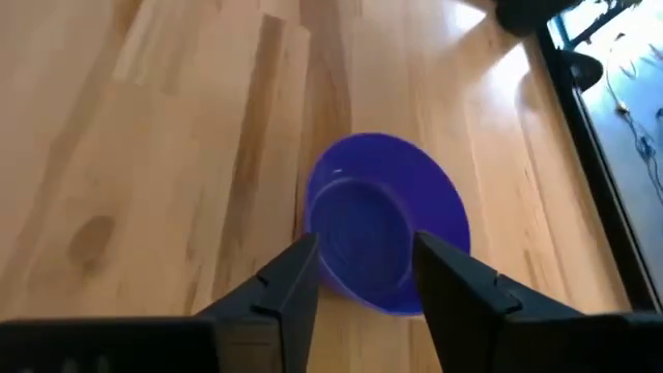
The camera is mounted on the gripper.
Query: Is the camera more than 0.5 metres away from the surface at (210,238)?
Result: no
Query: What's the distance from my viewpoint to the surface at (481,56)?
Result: 42.1 centimetres
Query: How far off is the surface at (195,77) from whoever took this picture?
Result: 24.0 centimetres
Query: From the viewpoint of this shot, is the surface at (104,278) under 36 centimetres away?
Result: yes
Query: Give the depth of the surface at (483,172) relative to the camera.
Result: 32.8 centimetres
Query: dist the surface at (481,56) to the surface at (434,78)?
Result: 10.9 centimetres
